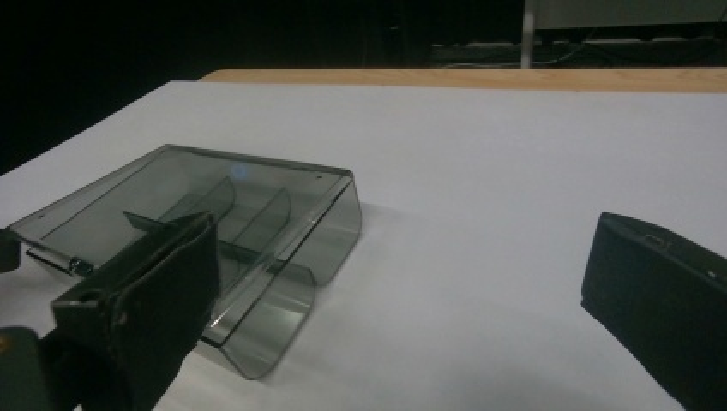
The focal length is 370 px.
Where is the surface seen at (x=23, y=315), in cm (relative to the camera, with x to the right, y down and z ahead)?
(-23.8, 7.8, 25.9)

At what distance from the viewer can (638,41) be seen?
1.726 metres

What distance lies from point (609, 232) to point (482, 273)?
13.7 cm

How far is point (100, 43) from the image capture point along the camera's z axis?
71.9 centimetres

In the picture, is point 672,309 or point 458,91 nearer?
point 672,309

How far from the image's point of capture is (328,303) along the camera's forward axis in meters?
0.216

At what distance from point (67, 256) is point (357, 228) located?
179 mm

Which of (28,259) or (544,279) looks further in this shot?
(28,259)

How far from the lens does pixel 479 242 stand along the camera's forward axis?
0.750 feet

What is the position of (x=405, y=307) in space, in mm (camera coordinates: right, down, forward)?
(23, 56, 204)

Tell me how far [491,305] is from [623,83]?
316 mm

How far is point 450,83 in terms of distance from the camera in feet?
1.483

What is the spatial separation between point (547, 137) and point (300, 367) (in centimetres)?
24.8

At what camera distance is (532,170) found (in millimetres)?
269

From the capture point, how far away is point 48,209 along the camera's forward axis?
252mm

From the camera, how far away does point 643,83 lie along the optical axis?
0.364 m

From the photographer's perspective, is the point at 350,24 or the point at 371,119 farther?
the point at 350,24
